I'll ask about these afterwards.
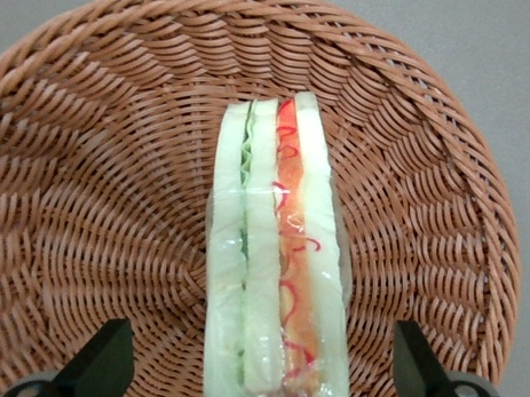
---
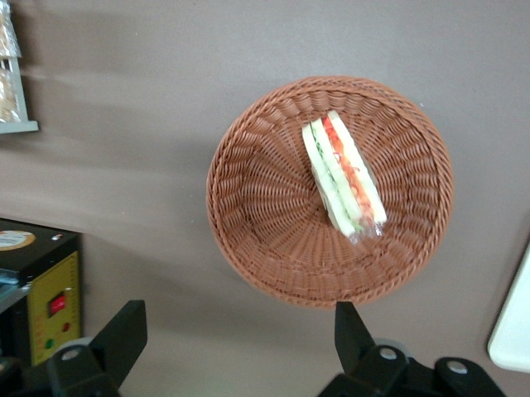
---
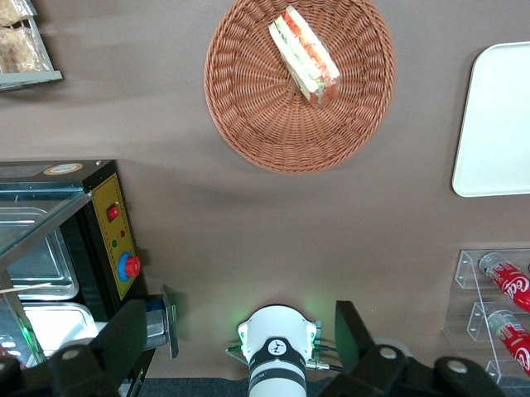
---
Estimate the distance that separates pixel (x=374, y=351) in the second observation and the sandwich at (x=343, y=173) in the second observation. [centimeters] 24.9 cm.
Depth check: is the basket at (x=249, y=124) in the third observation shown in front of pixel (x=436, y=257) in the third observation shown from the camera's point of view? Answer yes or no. Yes.
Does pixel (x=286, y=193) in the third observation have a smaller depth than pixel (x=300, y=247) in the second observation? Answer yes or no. No.
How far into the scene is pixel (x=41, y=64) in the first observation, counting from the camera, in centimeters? 20.0 cm.
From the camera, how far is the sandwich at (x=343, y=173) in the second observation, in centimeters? 33.6 cm.
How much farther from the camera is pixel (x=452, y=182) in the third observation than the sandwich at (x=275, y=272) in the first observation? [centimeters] 44.6 cm.
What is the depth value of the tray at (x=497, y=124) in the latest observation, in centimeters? 56.3 cm.
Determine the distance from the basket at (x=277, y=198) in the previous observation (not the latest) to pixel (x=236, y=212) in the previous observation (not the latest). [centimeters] 5.8 cm.
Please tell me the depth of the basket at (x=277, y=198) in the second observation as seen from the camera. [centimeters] 43.2 cm.
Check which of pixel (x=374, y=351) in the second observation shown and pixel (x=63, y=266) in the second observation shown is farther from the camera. Pixel (x=63, y=266) in the second observation shown.
